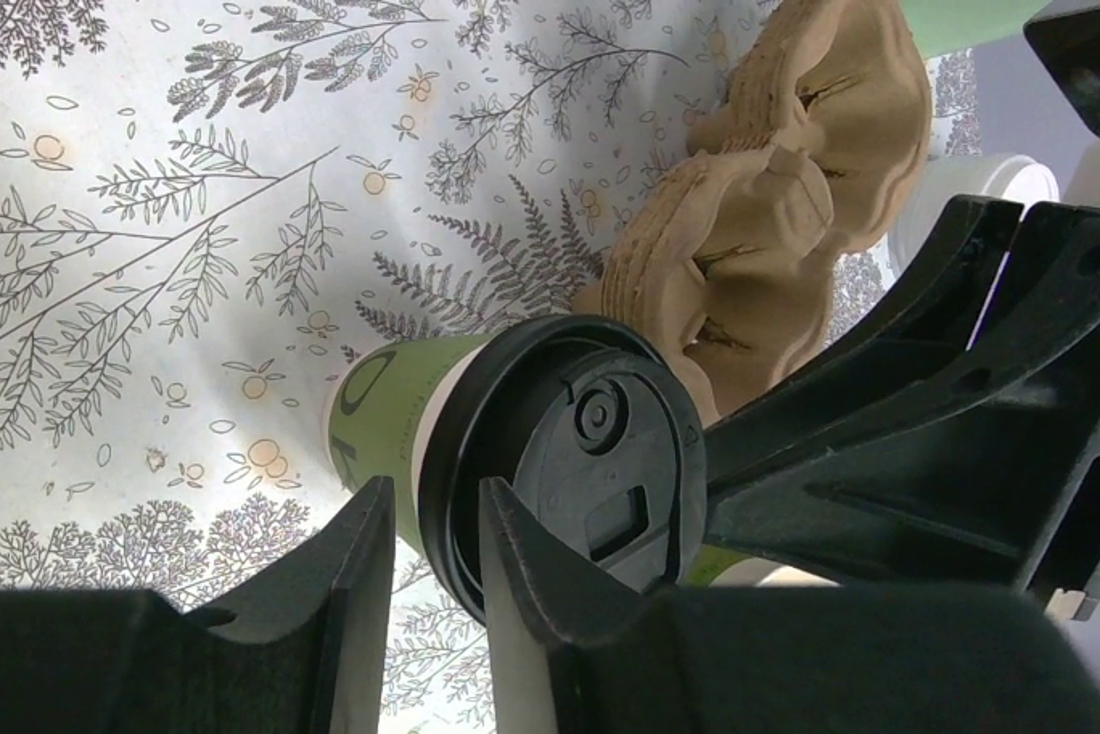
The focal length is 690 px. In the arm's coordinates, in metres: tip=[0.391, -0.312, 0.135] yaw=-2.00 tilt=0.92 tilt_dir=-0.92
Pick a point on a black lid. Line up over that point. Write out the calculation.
Black lid: at (571, 422)
Spot straight below the gripper: (422, 474)
Offset right in the picture ≈ 0.031 m
Offset up in the picture ≈ 0.011 m
Picture right, in the arm's axes = (cos(yaw), sin(yaw)) = (cos(-2.00), sin(-2.00)) = (-0.416, -0.909)
Picture up, in the arm's axes = (-sin(yaw), cos(yaw)) = (0.909, -0.416)
Move = offset right × picture right + offset up × picture up = 0.031 × (-0.416, -0.909) + 0.011 × (0.909, -0.416) = (-0.003, -0.033) m
Goal = tip + move = (0.391, -0.312) + (-0.003, -0.033) = (0.388, -0.345) m
Distance to move = √((-0.003)² + (-0.033)²) = 0.033 m
Lined up before moving (within 0.02 m)? 0.033 ≥ 0.02, so no
